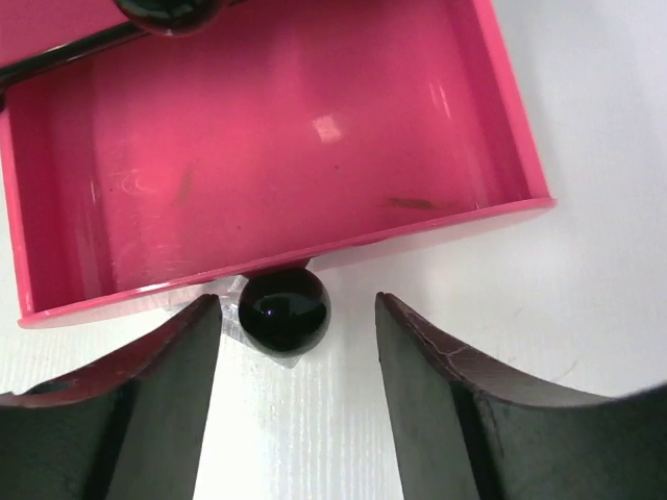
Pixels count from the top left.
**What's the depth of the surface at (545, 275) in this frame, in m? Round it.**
approximately 0.23 m

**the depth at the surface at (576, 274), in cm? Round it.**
approximately 22 cm

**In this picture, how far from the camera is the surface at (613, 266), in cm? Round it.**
approximately 22 cm

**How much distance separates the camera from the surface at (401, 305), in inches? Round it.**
approximately 5 in

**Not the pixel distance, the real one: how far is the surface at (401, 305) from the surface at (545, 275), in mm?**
approximately 127 mm

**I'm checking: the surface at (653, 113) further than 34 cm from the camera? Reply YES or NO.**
NO

